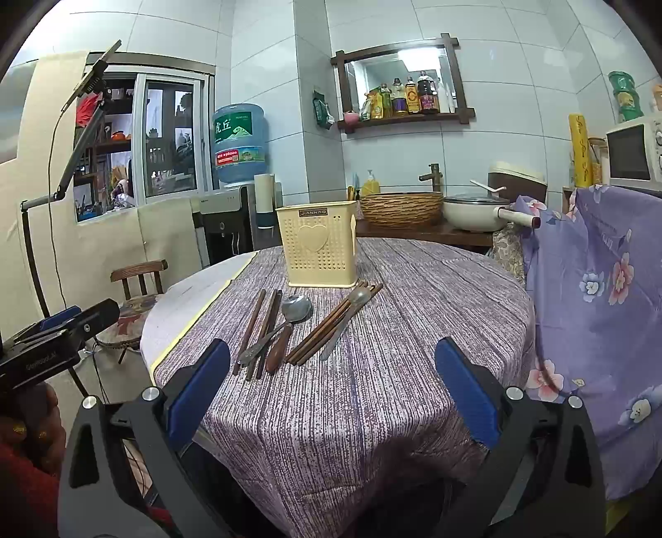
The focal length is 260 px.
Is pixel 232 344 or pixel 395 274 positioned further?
pixel 395 274

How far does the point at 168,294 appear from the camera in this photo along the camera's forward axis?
0.50m

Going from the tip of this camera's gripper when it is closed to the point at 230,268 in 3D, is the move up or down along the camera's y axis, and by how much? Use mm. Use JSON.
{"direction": "up", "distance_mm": 33}

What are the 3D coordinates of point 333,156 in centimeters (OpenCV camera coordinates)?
(0.8, -61.6, 132.9)

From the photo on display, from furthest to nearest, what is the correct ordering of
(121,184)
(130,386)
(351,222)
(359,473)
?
(121,184), (130,386), (351,222), (359,473)

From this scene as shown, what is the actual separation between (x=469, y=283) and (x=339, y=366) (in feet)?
1.02

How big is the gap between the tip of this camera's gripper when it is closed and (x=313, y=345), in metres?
0.18

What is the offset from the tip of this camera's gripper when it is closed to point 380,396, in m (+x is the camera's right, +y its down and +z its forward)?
(0.043, 0.081, 0.080)

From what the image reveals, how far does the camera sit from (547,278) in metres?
0.60

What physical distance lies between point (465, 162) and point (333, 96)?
85.0cm

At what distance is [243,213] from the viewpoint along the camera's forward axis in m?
1.02

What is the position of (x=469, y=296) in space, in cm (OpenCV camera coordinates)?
(23.0, 4.8, 38.1)

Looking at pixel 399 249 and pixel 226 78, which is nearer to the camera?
pixel 399 249

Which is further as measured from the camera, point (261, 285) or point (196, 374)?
point (261, 285)

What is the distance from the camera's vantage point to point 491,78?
0.87m

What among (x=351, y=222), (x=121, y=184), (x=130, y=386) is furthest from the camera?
(x=121, y=184)

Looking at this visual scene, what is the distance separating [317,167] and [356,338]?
107.9 centimetres

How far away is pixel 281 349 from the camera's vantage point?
11.38 inches

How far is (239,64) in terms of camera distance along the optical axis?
1095 millimetres

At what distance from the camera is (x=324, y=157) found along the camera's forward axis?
4.101 feet

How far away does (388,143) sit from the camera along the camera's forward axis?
1280 mm

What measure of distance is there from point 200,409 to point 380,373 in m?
0.20

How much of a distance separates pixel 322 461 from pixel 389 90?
1499 mm

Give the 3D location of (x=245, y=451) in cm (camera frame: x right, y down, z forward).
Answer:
(-8.2, 17.5, 18.5)

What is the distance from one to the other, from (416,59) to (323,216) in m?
1.32

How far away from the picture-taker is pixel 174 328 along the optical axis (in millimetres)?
351

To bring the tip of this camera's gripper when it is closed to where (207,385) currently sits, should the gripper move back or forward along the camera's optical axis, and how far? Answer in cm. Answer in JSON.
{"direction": "back", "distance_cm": 4.6}
